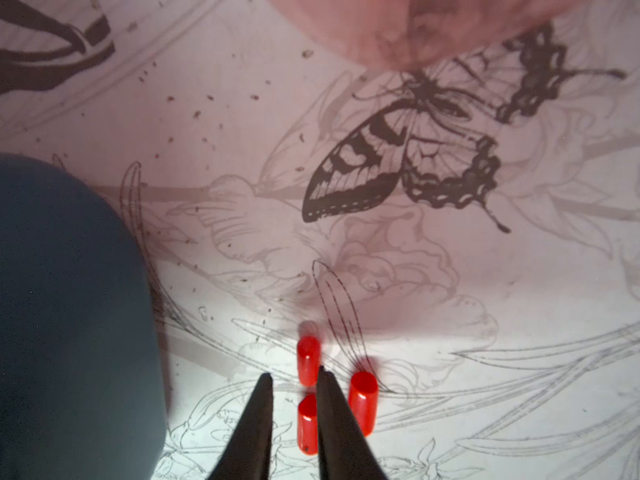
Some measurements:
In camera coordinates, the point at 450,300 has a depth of 10 centimeters.
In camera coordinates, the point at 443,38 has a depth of 8 centimeters.
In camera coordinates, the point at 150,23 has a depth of 7 centimeters.
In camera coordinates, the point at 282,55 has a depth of 8 centimeters.
